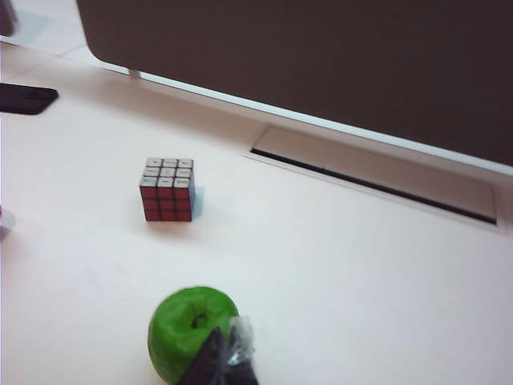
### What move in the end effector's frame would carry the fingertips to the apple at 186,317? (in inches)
The gripper should go 2.1 in left, 6.2 in down and 5.3 in forward.

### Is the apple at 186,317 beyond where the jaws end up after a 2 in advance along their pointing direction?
yep

